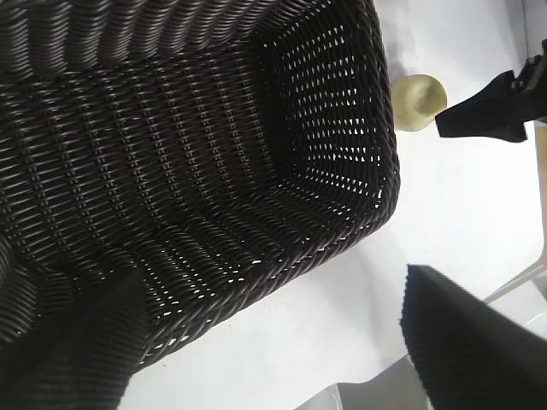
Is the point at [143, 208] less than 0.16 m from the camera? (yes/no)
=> No
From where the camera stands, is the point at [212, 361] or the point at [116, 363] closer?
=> The point at [116, 363]
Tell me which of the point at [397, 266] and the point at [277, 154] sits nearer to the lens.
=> The point at [277, 154]
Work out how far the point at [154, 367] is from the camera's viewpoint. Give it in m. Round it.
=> 0.34 m
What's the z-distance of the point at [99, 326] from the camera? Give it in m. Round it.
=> 0.09 m
